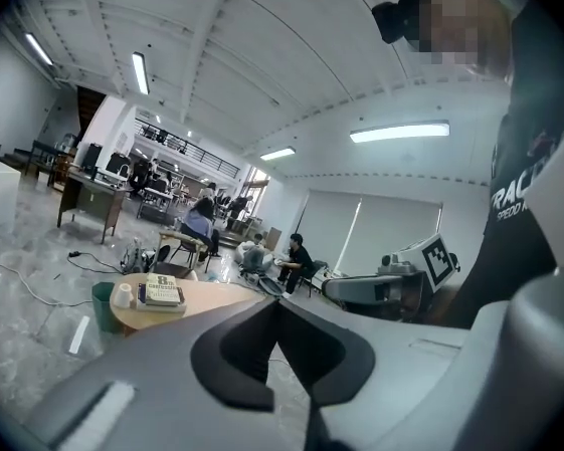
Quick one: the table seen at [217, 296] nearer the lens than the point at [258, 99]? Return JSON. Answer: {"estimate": true}
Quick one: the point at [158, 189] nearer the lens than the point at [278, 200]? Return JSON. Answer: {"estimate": true}
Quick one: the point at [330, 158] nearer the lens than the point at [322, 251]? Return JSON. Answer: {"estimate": true}
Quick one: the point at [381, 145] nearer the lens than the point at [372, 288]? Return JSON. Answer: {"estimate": false}
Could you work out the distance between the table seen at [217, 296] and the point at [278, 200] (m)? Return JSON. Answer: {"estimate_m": 4.72}
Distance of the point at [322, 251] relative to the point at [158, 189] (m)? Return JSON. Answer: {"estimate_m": 5.04}
